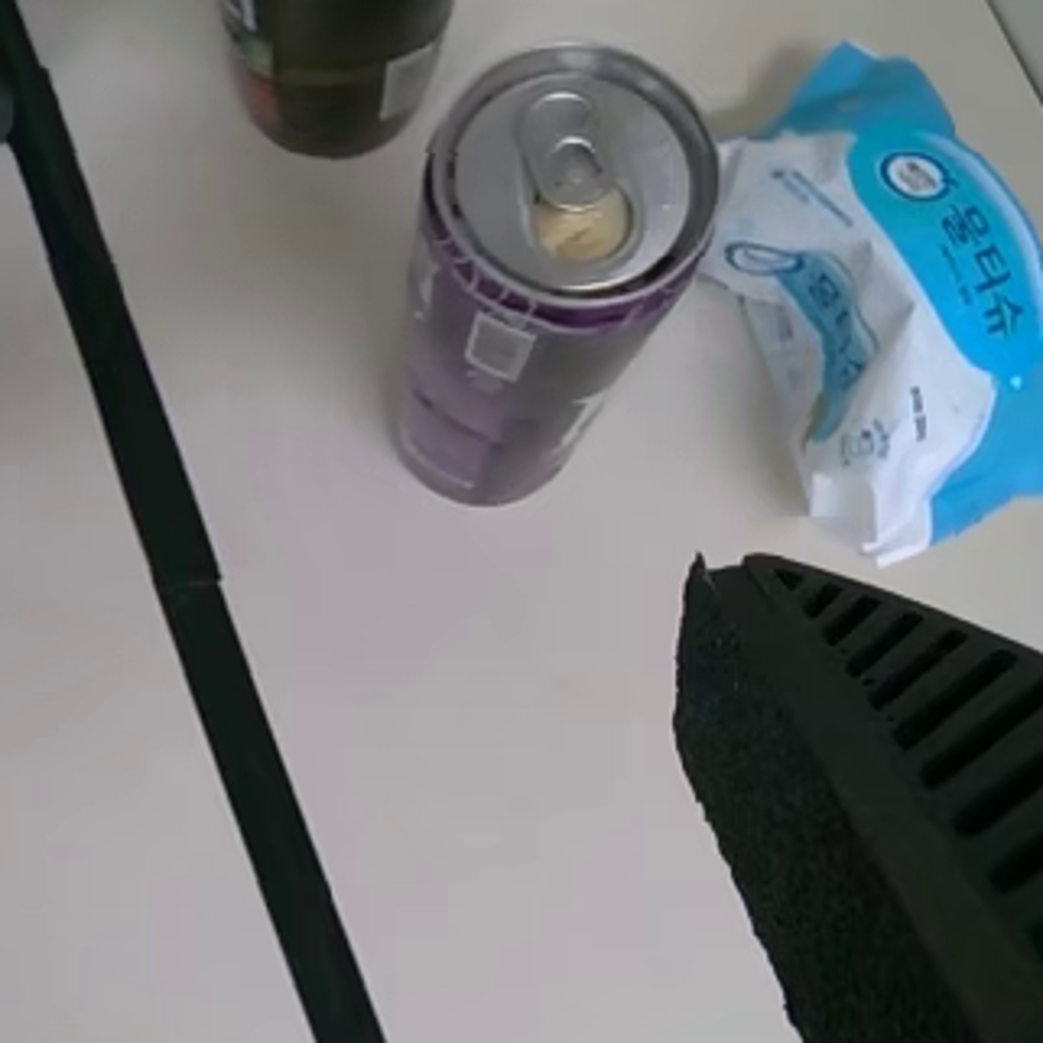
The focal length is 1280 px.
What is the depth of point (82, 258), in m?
0.398
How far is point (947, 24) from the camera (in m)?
0.419
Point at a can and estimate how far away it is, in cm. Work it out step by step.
Pixel: (573, 173)
Edge pixels: (412, 256), (676, 295)
Apparent size = sqrt((676 - 412)^2 + (295 - 256)^2) = 267 px
True size ≈ 5.4 cm
Distance from the camera = focal length * true size / apparent size = 1280 * 5.4 / 267 = 25.9 cm
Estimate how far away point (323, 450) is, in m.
0.384
